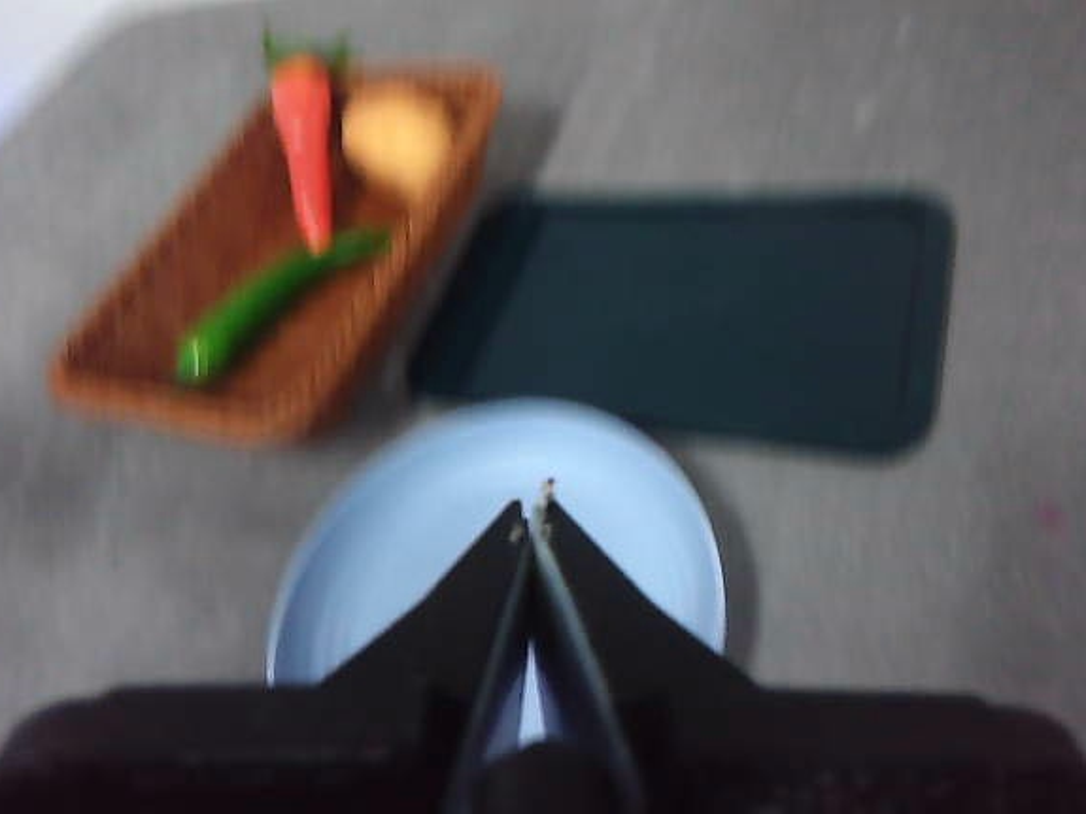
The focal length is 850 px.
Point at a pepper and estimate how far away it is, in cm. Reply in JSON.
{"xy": [274, 303], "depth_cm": 51.4}
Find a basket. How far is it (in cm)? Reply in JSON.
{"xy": [142, 352], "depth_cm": 51.8}
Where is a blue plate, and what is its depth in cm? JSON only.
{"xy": [407, 533], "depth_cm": 42.1}
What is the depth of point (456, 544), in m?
0.412
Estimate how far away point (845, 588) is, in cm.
34.2
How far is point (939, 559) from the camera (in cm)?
33.7
